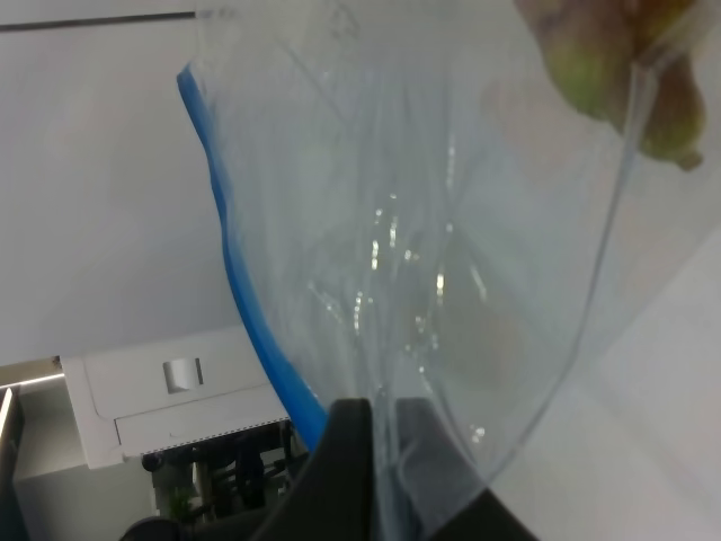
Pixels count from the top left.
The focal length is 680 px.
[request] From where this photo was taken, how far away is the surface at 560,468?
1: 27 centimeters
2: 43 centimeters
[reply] 1
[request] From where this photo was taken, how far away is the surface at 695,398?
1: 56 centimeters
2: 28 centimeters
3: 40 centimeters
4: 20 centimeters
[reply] 4
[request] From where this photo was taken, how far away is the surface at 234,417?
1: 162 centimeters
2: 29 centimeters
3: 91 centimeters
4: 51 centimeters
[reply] 1
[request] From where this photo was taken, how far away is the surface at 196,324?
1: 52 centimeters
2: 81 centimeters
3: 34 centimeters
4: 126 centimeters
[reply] 2
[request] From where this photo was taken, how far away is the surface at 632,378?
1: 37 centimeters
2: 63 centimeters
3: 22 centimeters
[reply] 3
